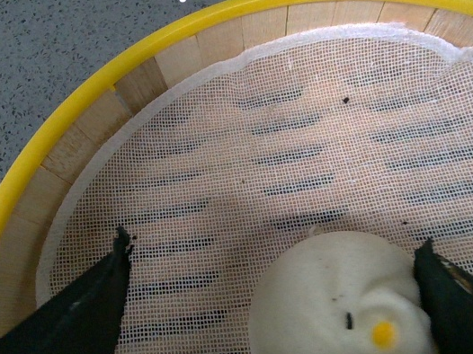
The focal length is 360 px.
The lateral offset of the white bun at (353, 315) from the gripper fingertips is 1.8 centimetres to the right.
